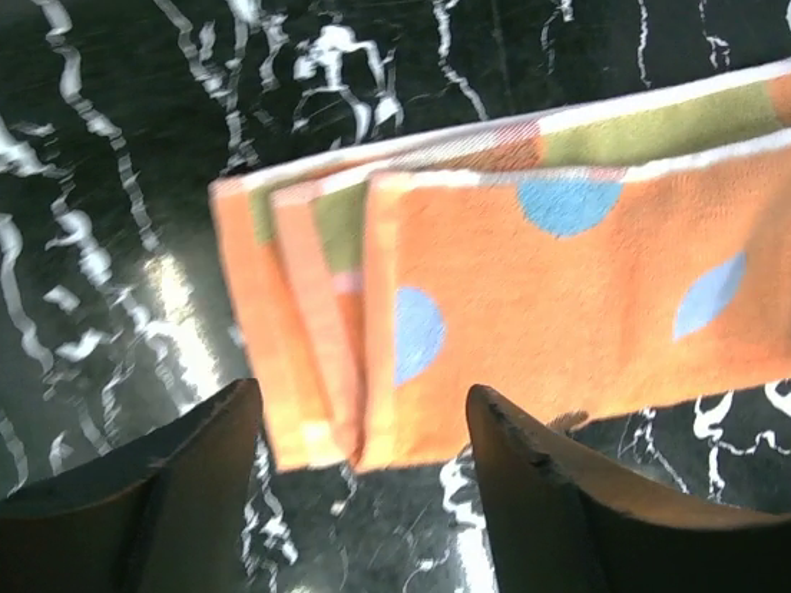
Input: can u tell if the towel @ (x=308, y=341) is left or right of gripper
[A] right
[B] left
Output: [B]
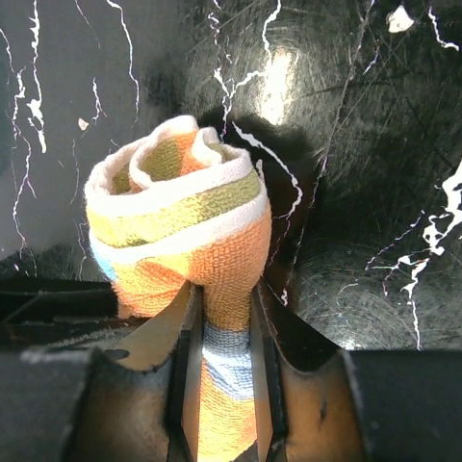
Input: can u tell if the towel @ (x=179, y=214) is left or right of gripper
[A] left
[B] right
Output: [A]
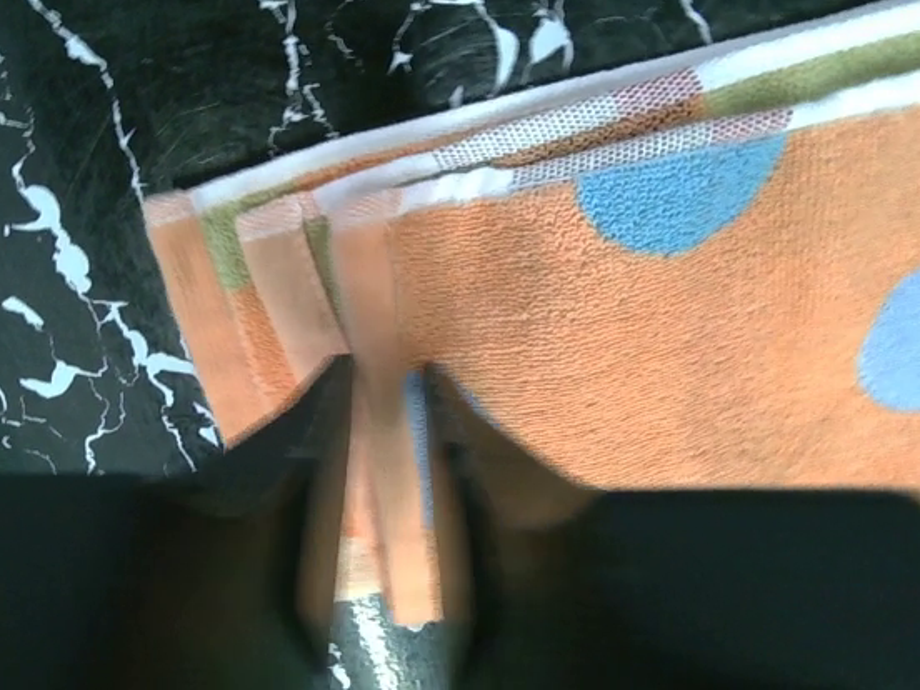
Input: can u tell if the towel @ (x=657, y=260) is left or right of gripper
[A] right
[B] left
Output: [A]
